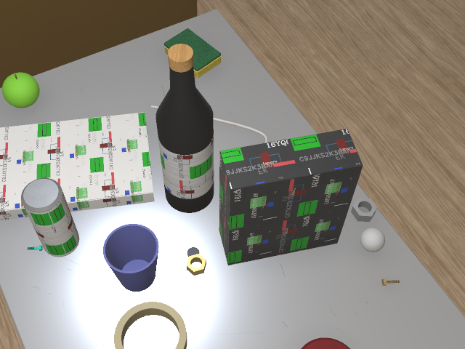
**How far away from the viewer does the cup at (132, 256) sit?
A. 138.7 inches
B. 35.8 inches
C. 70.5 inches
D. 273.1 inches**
B. 35.8 inches

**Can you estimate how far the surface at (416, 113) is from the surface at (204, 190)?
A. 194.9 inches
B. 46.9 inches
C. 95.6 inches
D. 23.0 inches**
B. 46.9 inches

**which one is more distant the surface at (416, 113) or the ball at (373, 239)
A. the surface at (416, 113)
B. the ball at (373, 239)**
A. the surface at (416, 113)

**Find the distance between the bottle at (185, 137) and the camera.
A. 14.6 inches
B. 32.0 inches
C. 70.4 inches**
B. 32.0 inches

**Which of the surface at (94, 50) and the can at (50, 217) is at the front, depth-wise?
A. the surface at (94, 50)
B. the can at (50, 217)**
B. the can at (50, 217)

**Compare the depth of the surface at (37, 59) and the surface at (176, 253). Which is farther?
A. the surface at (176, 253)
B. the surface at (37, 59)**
B. the surface at (37, 59)

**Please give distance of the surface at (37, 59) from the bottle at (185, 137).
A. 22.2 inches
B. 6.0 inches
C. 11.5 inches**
A. 22.2 inches

